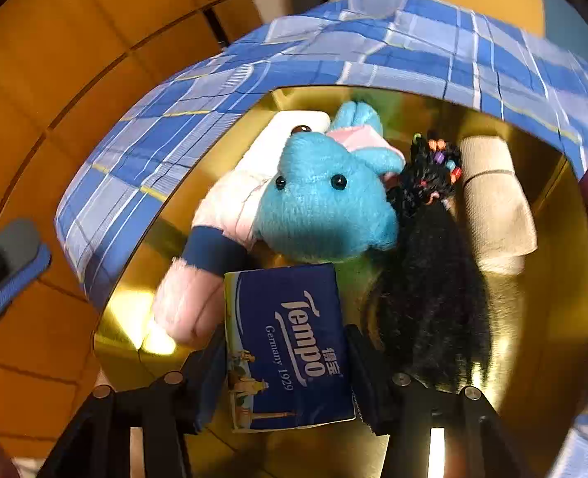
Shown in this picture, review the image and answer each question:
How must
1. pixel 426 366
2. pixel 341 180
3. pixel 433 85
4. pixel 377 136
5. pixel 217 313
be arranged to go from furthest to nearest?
pixel 433 85 > pixel 377 136 > pixel 217 313 > pixel 341 180 > pixel 426 366

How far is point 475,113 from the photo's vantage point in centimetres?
13.9

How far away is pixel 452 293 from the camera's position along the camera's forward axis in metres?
0.098

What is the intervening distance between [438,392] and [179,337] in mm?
137

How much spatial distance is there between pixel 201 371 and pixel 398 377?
0.220 feet

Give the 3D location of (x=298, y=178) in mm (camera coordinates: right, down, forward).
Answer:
(2, -30, 121)

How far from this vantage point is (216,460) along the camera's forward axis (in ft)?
0.359

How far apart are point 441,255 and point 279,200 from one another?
0.085 meters

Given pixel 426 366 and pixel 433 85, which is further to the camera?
pixel 433 85

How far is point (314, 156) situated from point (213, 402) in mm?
114

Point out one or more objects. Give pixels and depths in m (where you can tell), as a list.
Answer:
- rolled beige cloth [494,205]: 0.118 m
- navy band [205,255]
- gold tray [535,345]
- blue plush toy [325,209]: 0.119 m
- blue Tempo tissue pack [288,349]: 0.094 m

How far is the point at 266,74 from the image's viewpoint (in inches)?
13.41

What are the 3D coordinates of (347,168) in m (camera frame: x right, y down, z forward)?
(0.026, -0.035, 0.119)

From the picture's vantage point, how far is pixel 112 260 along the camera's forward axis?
0.778 feet

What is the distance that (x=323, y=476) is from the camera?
3.74 inches

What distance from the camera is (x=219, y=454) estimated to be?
4.40 inches

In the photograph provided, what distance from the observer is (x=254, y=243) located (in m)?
0.174
